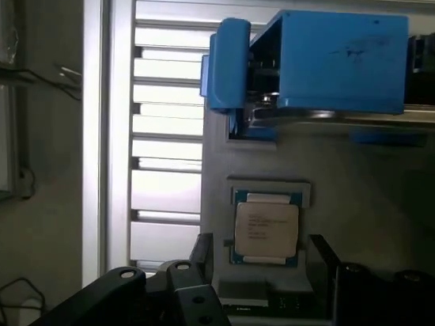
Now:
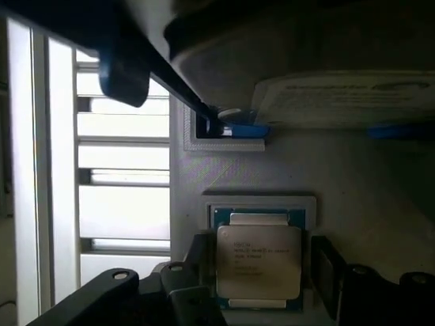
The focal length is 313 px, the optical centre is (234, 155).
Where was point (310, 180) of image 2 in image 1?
[307, 171]
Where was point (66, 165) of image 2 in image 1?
[122, 154]
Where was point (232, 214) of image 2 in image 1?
[248, 194]
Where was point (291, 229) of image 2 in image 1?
[291, 206]
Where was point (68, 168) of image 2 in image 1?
[123, 157]
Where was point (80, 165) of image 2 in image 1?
[133, 154]
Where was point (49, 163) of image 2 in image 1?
[109, 152]
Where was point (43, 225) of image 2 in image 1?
[103, 199]
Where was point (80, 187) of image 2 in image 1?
[132, 171]
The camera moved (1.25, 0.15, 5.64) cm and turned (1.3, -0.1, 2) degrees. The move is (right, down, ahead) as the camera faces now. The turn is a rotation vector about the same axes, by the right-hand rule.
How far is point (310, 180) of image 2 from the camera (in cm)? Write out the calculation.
Same point in image 1: (307, 171)
Lens distortion: small
Without the rotation = (307, 171) rotated by (-1.3, 0.1, -2) degrees = (308, 176)
Shift in y = 176 − 180 = -4 px, too small to triangulate
Estimated depth ≈ 16.3 cm
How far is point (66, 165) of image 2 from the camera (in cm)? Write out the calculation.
Same point in image 1: (122, 154)
Lens distortion: small
Without the rotation = (122, 154) rotated by (-1.3, 0.1, -2) degrees = (123, 165)
Shift in x = 123 − 66 = 57 px
Pixels from centre = 123 − 234 = -111 px
Depth = (focal length × move right − pixels from centre × move ahead) ÷ shift = (313 × 1.25 − (-111) × 5.64) ÷ 57 = (391.25 − (-626.04)) ÷ 57 = 1017.29 ÷ 57 = 17.8 cm
